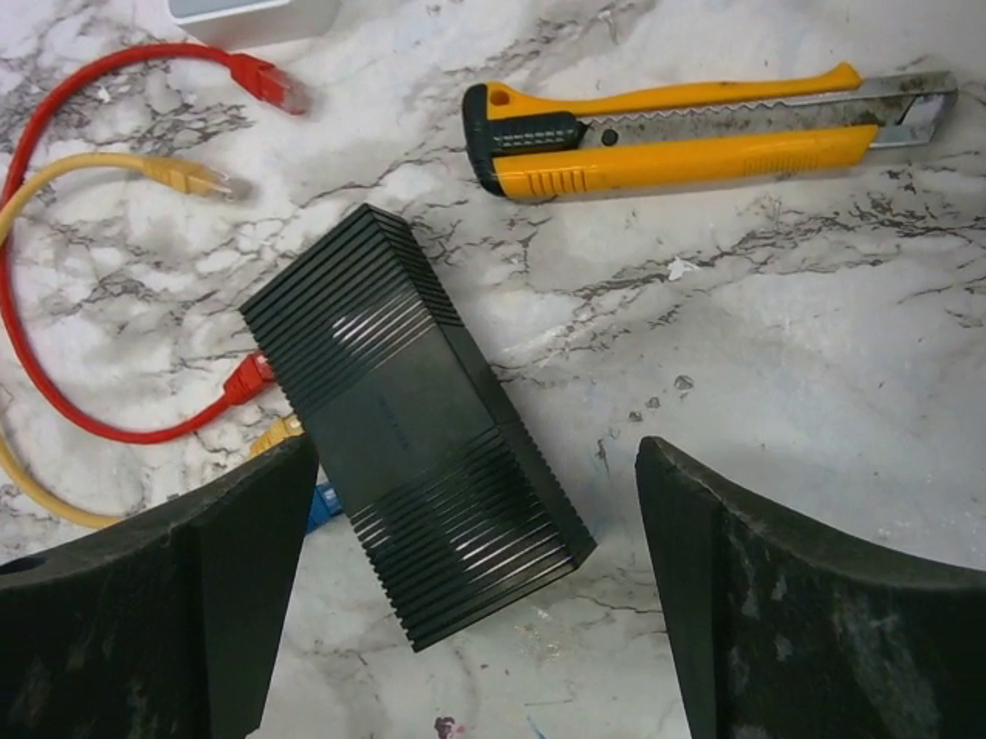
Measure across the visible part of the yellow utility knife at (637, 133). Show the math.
True span ≈ 13.9 cm
Opposite edges: (467, 142), (942, 117)
Span in pixels = √((942 − 467)² + (142 − 117)²) = 476 px
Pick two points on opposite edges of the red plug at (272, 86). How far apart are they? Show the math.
True span ≈ 3.9 cm
Opposite edges: (231, 59), (307, 109)
Span in pixels = √((307 − 231)² + (109 − 59)²) = 91 px
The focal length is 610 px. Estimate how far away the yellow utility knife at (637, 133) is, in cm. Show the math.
Depth = focal length × true span / span in pixels = 610 × 13.9 / 476 = 17.8 cm
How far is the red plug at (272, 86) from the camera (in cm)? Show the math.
Depth = focal length × true span / span in pixels = 610 × 3.9 / 91 = 26.1 cm
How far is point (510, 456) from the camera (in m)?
0.189
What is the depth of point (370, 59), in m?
0.237
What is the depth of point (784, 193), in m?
0.188
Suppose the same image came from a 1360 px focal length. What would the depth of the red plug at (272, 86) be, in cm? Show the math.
Depth = focal length × true span / span in pixels = 1360 × 3.9 / 91 = 58.3 cm
